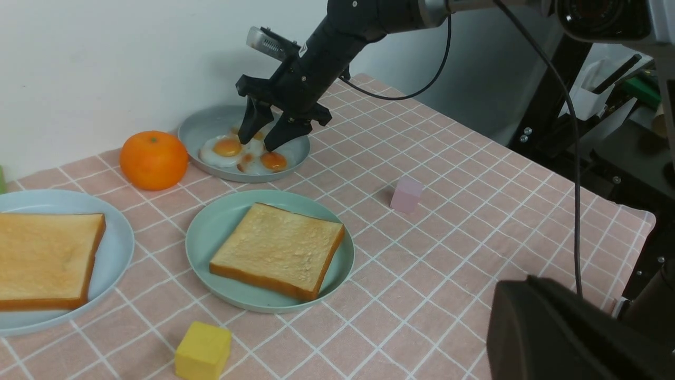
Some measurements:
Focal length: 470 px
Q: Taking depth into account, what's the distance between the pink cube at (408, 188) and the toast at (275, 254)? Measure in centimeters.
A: About 23.8 cm
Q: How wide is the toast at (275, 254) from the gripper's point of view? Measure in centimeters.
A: About 11.7 cm
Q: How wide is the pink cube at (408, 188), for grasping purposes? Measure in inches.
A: About 1.4 in
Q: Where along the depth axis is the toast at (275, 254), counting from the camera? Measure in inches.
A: About 21.0 in
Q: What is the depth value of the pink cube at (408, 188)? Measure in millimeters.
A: About 682 mm
